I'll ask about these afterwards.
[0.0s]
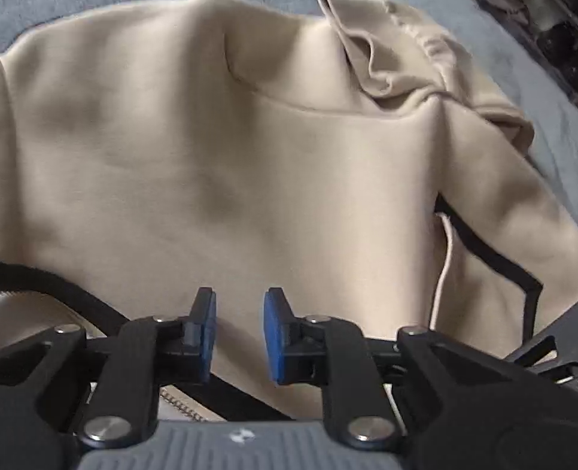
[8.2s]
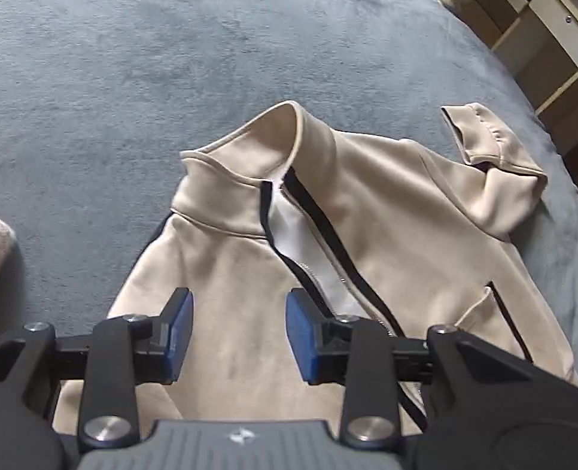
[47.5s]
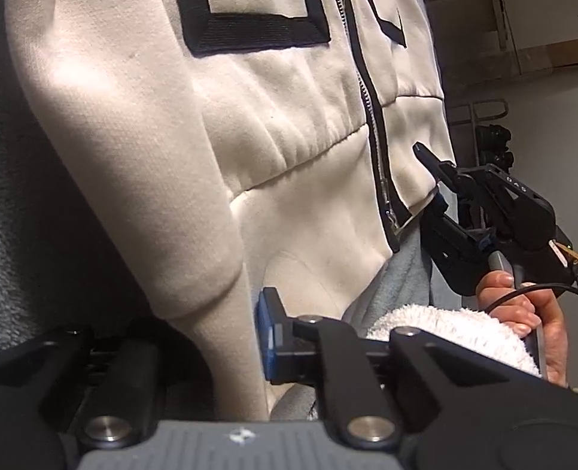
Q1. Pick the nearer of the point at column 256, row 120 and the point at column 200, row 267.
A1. the point at column 200, row 267

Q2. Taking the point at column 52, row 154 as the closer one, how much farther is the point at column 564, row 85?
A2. 137.7 cm

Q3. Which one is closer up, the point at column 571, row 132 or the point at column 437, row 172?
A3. the point at column 437, row 172

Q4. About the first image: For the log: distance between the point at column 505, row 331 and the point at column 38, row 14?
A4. 35.5 cm

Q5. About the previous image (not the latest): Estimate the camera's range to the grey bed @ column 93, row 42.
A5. 41.0 cm

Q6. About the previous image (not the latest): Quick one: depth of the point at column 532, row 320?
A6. 49.0 cm

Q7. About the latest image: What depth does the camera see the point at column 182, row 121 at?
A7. 10.7 cm

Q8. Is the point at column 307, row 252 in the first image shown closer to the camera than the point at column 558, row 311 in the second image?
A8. yes

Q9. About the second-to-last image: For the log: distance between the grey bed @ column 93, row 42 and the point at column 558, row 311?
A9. 67.2 cm

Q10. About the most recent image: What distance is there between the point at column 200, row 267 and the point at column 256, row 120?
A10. 8.8 cm

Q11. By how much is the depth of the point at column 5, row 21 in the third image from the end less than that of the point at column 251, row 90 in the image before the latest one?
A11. 25.6 cm

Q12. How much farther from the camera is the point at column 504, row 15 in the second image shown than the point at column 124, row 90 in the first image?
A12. 124.1 cm

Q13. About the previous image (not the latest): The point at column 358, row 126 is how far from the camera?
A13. 50.7 cm

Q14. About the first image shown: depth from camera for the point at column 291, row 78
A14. 25.1 cm

